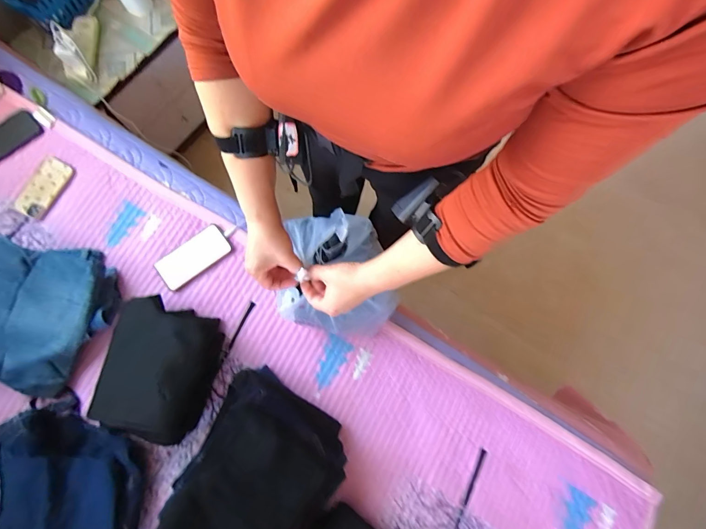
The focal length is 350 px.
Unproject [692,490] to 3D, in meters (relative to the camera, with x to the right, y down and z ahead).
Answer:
(1.149, 0.762, 1.216)

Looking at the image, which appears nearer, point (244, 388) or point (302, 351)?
point (244, 388)

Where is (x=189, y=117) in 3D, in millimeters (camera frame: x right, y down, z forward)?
(-579, -523, 1230)

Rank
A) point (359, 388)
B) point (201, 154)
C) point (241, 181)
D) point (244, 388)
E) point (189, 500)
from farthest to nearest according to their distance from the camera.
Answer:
point (201, 154) → point (359, 388) → point (244, 388) → point (189, 500) → point (241, 181)

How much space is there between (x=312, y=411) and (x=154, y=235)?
51.5 centimetres

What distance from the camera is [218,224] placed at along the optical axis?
31.02 inches

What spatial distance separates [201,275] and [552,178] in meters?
0.695

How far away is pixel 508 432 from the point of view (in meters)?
0.733

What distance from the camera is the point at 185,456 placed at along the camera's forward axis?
27.20 inches

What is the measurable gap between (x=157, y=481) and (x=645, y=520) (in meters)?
0.950

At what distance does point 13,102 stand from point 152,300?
650 millimetres

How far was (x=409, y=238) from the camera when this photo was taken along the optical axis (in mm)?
421

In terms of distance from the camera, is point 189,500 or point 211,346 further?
point 211,346

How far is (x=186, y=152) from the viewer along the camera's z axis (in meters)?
1.294

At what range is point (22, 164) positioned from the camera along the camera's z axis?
0.809 meters

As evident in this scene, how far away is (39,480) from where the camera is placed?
619 mm

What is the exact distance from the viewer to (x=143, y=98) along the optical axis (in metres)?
0.999

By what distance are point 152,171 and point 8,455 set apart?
60.2 cm

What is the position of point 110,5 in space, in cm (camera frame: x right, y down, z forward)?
(-70.5, -75.5, 99.9)

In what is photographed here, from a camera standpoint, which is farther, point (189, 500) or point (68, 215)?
point (68, 215)

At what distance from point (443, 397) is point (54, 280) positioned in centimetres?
81.5

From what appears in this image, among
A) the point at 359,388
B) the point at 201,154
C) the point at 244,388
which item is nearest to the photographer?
the point at 244,388

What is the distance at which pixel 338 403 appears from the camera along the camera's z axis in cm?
73.0
